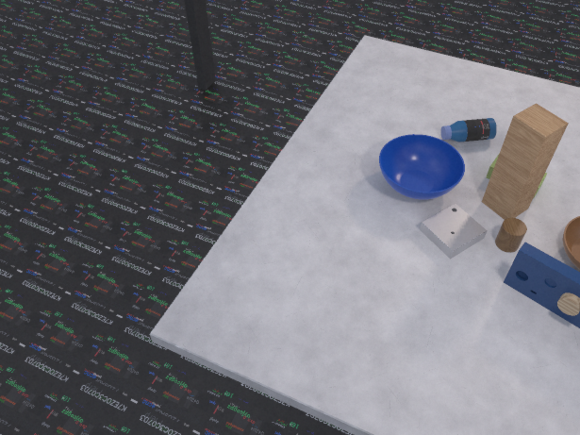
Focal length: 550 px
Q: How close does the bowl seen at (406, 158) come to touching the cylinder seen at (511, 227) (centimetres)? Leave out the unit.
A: 11.0
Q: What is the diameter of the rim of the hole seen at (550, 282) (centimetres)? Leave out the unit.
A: 2.0
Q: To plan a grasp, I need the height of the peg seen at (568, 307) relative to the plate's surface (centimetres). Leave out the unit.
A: 1.5
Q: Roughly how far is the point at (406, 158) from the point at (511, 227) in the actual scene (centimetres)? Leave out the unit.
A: 27.0
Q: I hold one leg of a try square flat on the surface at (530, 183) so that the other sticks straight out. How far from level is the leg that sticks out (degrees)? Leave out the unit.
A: 1
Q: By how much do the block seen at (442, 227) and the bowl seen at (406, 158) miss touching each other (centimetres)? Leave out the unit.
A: 2.4
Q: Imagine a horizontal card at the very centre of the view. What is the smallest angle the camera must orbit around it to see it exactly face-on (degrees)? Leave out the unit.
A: 41
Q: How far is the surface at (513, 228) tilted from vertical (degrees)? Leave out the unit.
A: 89
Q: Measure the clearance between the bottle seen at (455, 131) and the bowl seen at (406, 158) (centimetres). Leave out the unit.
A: 6.1
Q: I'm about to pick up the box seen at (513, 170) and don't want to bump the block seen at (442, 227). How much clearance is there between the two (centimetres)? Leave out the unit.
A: 6.4
